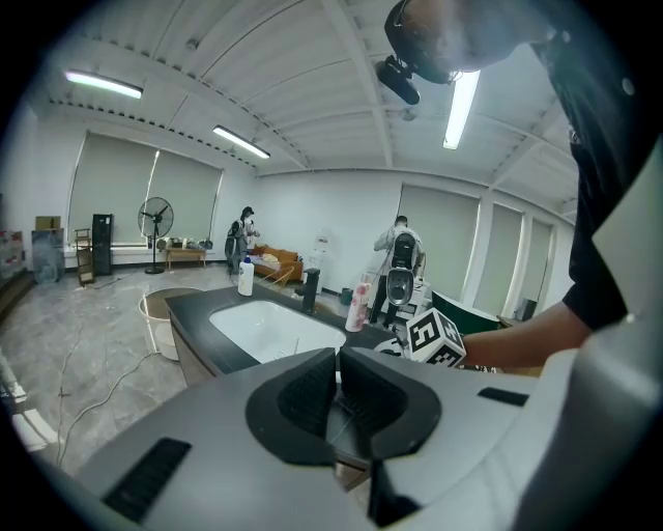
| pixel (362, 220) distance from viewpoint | 2.95 metres |
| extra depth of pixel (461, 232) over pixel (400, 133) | 0.62 metres |
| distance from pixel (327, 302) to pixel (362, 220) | 1.71 metres |
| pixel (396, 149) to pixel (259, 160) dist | 3.26 metres |
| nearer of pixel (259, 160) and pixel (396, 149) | pixel (396, 149) |
